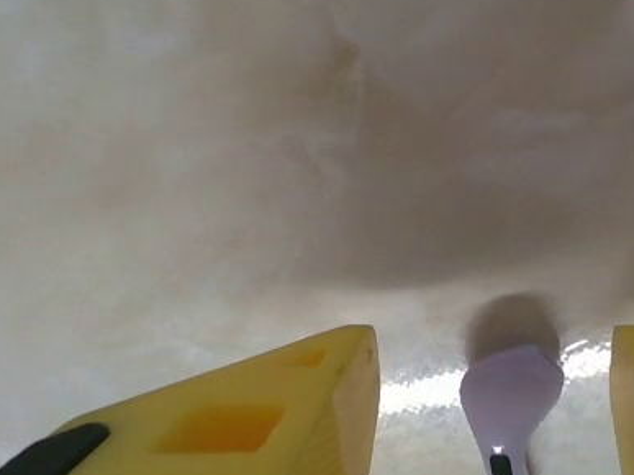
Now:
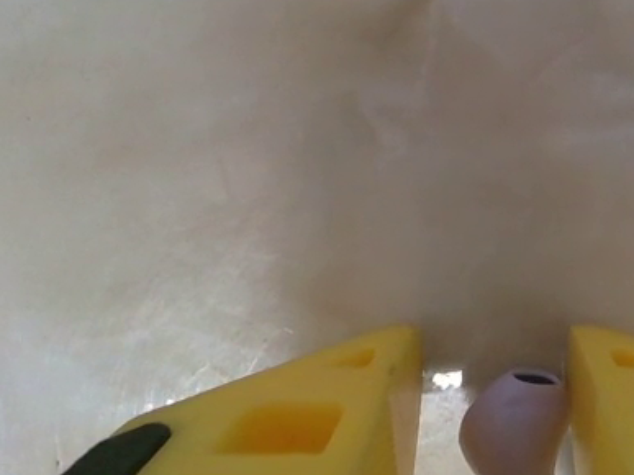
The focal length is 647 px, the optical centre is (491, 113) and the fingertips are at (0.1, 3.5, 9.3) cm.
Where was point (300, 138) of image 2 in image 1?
[258, 177]
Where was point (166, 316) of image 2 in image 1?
[165, 331]
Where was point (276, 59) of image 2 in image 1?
[231, 114]
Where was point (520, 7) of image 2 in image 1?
[430, 58]
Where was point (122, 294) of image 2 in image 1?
[128, 313]
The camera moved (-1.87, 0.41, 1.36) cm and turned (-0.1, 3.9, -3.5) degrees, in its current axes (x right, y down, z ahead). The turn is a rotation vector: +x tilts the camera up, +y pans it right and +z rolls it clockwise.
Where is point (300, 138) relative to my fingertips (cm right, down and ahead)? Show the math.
In image 1: (258, 177)
Lens distortion: small
Corrected for the turn = (258, 177) rotated by (0.1, -3.9, 3.5) degrees = (203, 162)
Shift in x = 203 − 300 = -97 px
Pixels from centre = 203 − 491 = -288 px
Depth = (focal length × move right − pixels from centre × move ahead) ÷ shift = (647 × (-1.87) − (-288) × 1.36) ÷ (-97) = (-1209.89 − (-391.68)) ÷ (-97) = -818.21 ÷ (-97) = 8.4 cm
Right of the camera = (x − centre x) × depth ÷ focal length = (300 − 491) × 8.4 ÷ 647 = -2.5 cm
Down from the camera = (y − centre y) × depth ÷ focal length = (138 − 113) × 8.4 ÷ 647 = 0.3 cm
From the fingertips = (right, down, depth) − fingertips = (-2.5, 0.3, 8.4) − (0.1, 3.5, 9.3) = (-2.6, -3.2, -0.9) cm
Is that point where the fingertips would close? no
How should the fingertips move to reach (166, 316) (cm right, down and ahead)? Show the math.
In image 1: (165, 331)
Lens distortion: small
Corrected for the turn = (165, 331) rotated by (0.1, -3.9, 3.5) degrees = (95, 316)
Shift in x = 95 − 166 = -71 px
Pixels from centre = 95 − 491 = -396 px
Depth = (focal length × move right − pixels from centre × move ahead) ÷ shift = (647 × (-1.87) − (-396) × 1.36) ÷ (-71) = (-1209.89 − (-538.56)) ÷ (-71) = -671.33 ÷ (-71) = 9.5 cm
Right of the camera = (x − centre x) × depth ÷ focal length = (166 − 491) × 9.5 ÷ 647 = -4.8 cm
Down from the camera = (y − centre y) × depth ÷ focal length = (316 − 113) × 9.5 ÷ 647 = 3.0 cm
From the fingertips = (right, down, depth) − fingertips = (-4.8, 3.0, 9.5) − (0.1, 3.5, 9.3) = (-4.9, -0.5, 0.2) cm
Is that point where the fingertips would close? maybe
